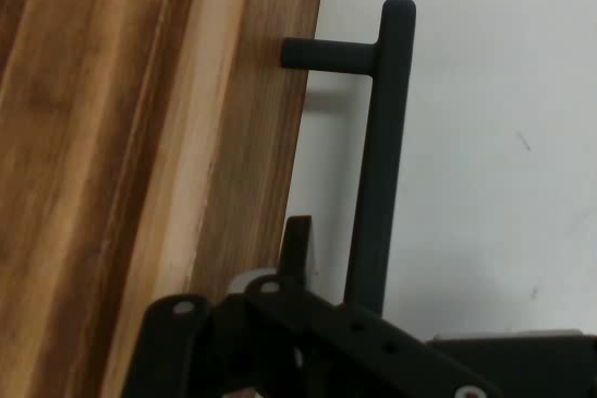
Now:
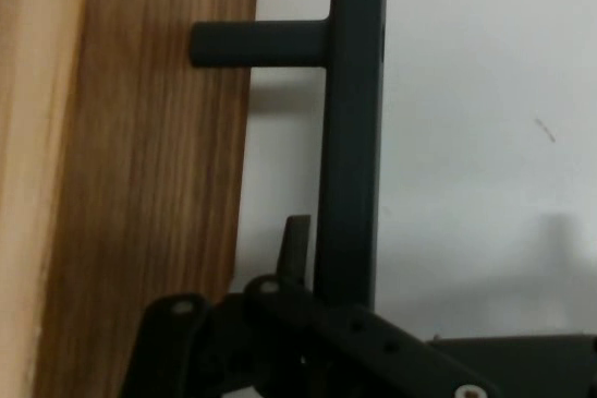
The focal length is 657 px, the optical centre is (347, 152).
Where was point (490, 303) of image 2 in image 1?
[482, 255]
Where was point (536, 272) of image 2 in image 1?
[516, 236]
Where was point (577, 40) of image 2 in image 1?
[557, 83]
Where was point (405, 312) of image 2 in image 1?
[422, 257]
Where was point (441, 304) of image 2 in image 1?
[448, 254]
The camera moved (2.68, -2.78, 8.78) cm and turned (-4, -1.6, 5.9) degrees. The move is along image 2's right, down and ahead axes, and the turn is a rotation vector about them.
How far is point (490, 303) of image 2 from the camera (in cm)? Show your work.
Match in image 1: (482, 255)
Lens distortion: small
With the camera's turn undone = (482, 255) rotated by (4, 1.6, -5.9) degrees = (508, 194)
Shift in y = 194 - 303 = -109 px
Pixels from centre = 194 - 152 = 42 px
Depth = (focal length × move down - pixels from centre × move ahead) / shift = (657 × (-2.78) - 42 × 8.78) / (-109) = (-1826.46 - 368.76) / (-109) = -2195.22 / (-109) = 20.1 cm
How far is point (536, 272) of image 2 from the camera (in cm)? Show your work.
Match in image 1: (516, 236)
Lens distortion: small
With the camera's turn undone = (516, 236) rotated by (4, 1.6, -5.9) degrees = (540, 172)
Shift in y = 172 - 272 = -100 px
Pixels from centre = 172 - 152 = 20 px
Depth = (focal length × move down - pixels from centre × move ahead) / shift = (657 × (-2.78) - 20 × 8.78) / (-100) = (-1826.46 - 175.6) / (-100) = -2002.06 / (-100) = 20.0 cm
